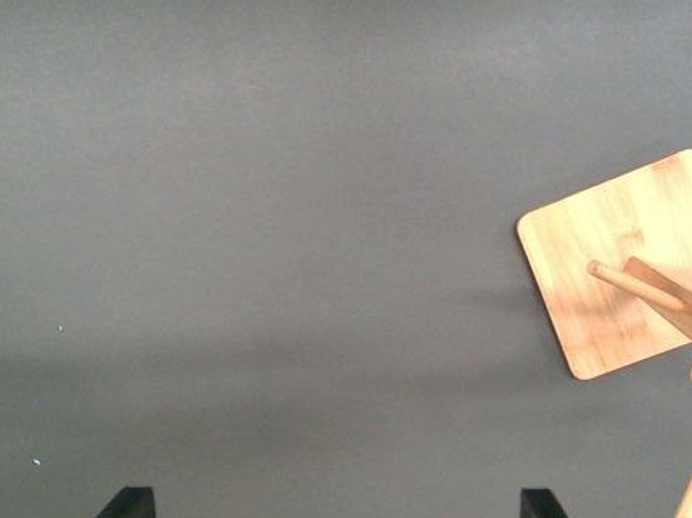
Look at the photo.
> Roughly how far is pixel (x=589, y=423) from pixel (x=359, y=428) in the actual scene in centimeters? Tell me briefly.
About 21.4 cm apart.
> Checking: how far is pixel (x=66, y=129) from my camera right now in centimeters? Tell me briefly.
Somewhere near 56.9 cm.
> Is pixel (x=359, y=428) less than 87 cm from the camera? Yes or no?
Yes.
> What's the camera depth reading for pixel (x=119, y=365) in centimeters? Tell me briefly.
Close to 60.3 cm.
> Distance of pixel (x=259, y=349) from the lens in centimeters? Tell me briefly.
Approximately 58.4 cm.
